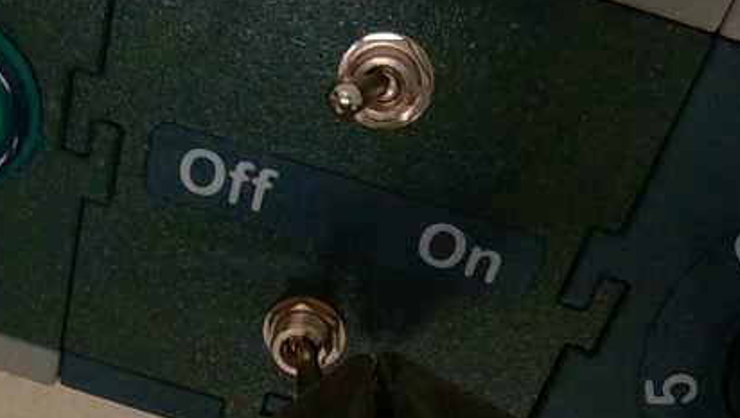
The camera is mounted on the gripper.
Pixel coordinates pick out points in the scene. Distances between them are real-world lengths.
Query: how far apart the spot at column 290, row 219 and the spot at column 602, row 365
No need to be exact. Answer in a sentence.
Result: The spot at column 602, row 365 lies at a distance from the spot at column 290, row 219 of about 7 centimeters.
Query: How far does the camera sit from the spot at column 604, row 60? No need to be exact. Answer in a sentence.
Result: The photo places the spot at column 604, row 60 at a depth of 13 centimeters.
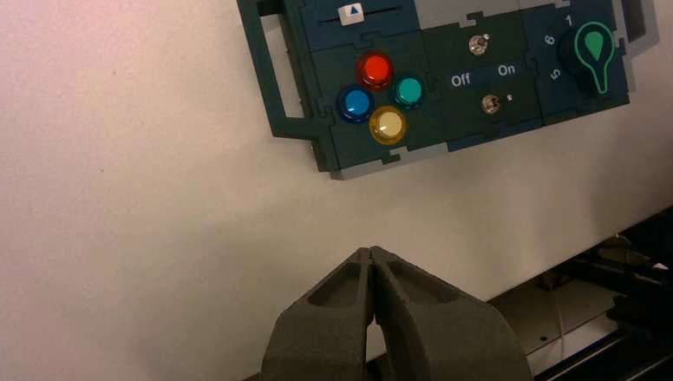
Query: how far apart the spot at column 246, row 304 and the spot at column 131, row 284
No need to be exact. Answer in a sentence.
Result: The spot at column 131, row 284 lies at a distance from the spot at column 246, row 304 of about 12 centimeters.
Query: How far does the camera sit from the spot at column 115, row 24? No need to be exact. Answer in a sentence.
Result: The photo places the spot at column 115, row 24 at a depth of 37 centimeters.
